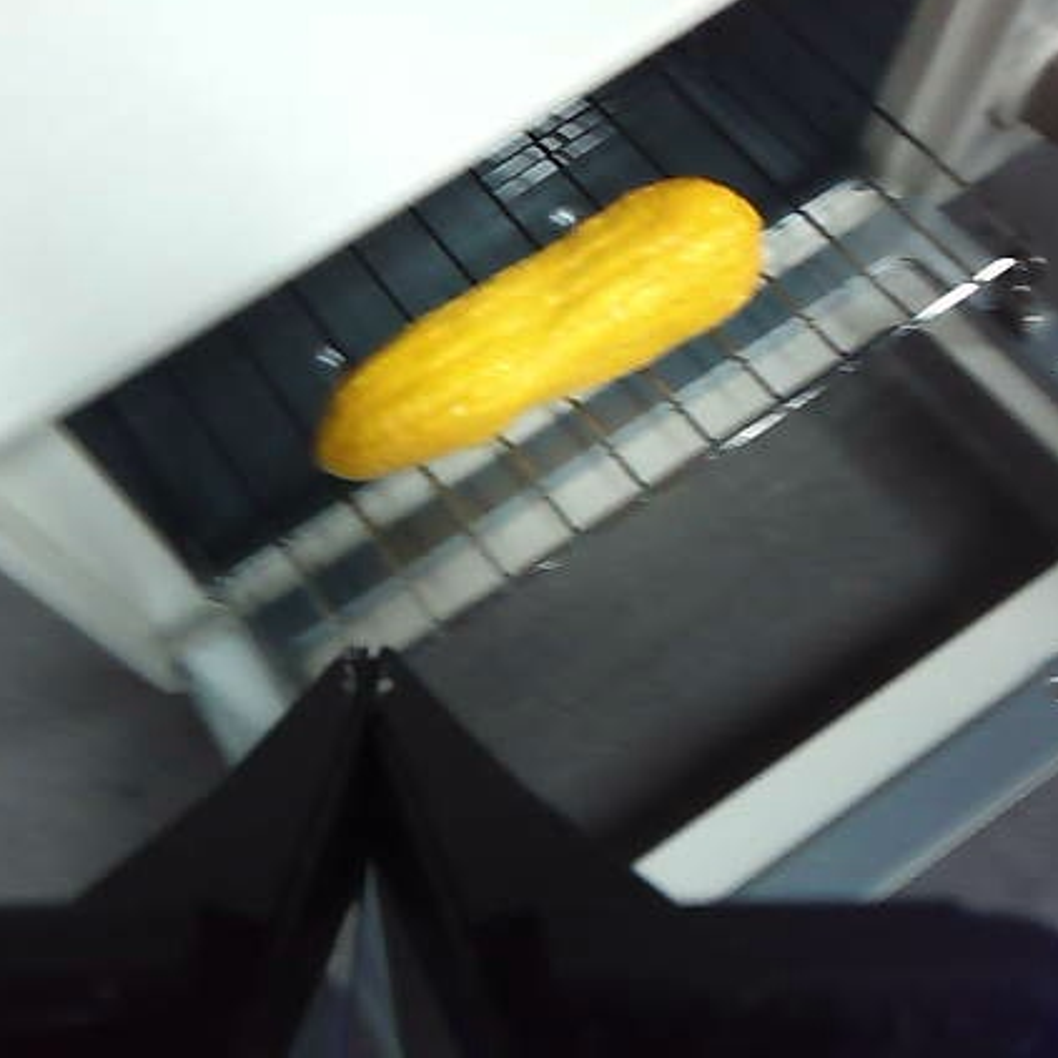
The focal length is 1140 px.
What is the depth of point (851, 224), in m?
0.38
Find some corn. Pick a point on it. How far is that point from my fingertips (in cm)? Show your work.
Where the fingertips would meet: at (376, 731), depth ≈ 12.3 cm
Corn: at (663, 267), depth ≈ 29.0 cm
Ahead = object depth − fingertip depth = 29.0 − 12.3 = 16.7 cm
Right of the fingertips ≈ 7.4 cm
Down from the fingertips ≈ -7.8 cm
Total distance = √(ahead² + right² + down²) = √(16.7² + 7.4² + (-7.8)²) = 19.9 cm
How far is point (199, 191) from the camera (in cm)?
22.4
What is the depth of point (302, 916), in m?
0.08
